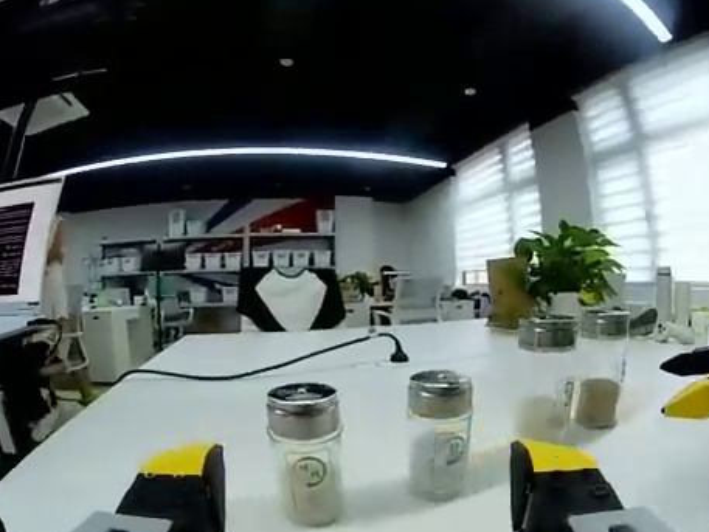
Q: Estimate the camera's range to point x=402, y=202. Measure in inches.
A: ~223.2 in.
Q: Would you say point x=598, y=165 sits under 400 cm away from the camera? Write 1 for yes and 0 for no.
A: 1
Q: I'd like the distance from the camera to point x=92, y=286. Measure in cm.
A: ~406.3 cm.
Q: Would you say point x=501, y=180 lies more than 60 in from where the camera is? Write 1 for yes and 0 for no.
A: 1
